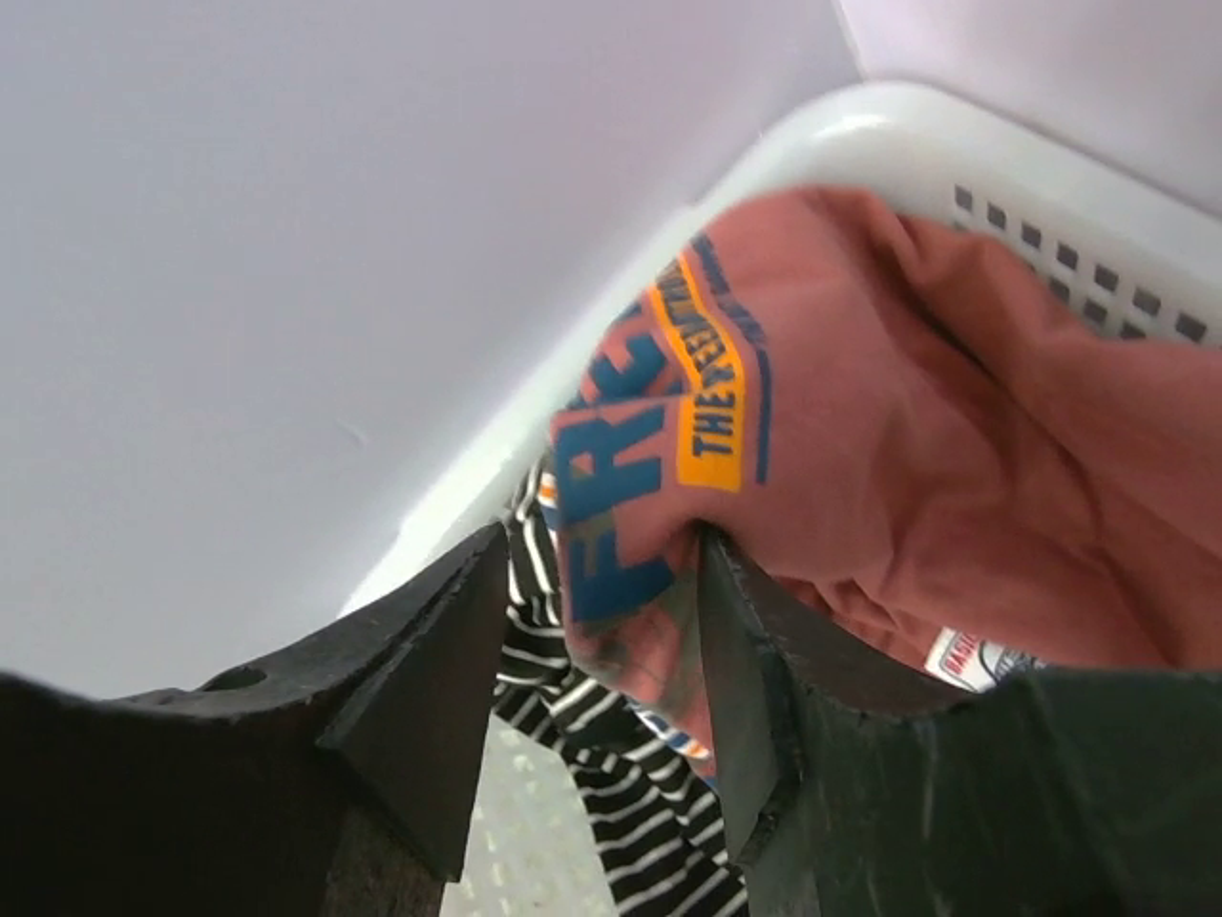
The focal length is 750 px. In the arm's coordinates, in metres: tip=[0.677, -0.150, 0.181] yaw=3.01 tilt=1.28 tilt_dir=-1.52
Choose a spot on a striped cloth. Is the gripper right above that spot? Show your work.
Striped cloth: at (655, 816)
Spot straight below the gripper: (599, 548)
Offset right in the image ≈ -0.054 m (measured parallel to the ground, though from here the point appears right of the landing spot)
Offset up in the image ≈ -0.060 m
Image right, in the arm's axes = (cos(yaw), sin(yaw)) = (cos(3.01), sin(3.01)) = (-0.991, 0.131)
Image up, in the arm's axes = (-sin(yaw), cos(yaw)) = (-0.131, -0.991)
Move = offset right × image right + offset up × image up = -0.054 × (-0.991, 0.131) + (-0.060) × (-0.131, -0.991) = (0.061, 0.052) m
New position = tip + move = (0.677, -0.150) + (0.061, 0.052) = (0.738, -0.098) m
Distance to move = √(0.061² + 0.052²) = 0.080 m
Lined up (within 0.02 m)? 0.080 ≥ 0.02, so no
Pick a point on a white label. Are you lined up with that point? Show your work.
White label: at (965, 660)
Spot straight below the gripper: (599, 548)
Offset right in the image ≈ 0.047 m
Offset up in the image ≈ -0.015 m
Image right, in the arm's axes = (cos(yaw), sin(yaw)) = (cos(3.01), sin(3.01)) = (-0.991, 0.131)
Image up, in the arm's axes = (-sin(yaw), cos(yaw)) = (-0.131, -0.991)
Move = offset right × image right + offset up × image up = 0.047 × (-0.991, 0.131) + (-0.015) × (-0.131, -0.991) = (-0.045, 0.021) m
New position = tip + move = (0.677, -0.150) + (-0.045, 0.021) = (0.632, -0.129) m
Distance to move = √((-0.045)² + 0.021²) = 0.050 m
Lined up (within 0.02 m)? 0.050 ≥ 0.02, so no
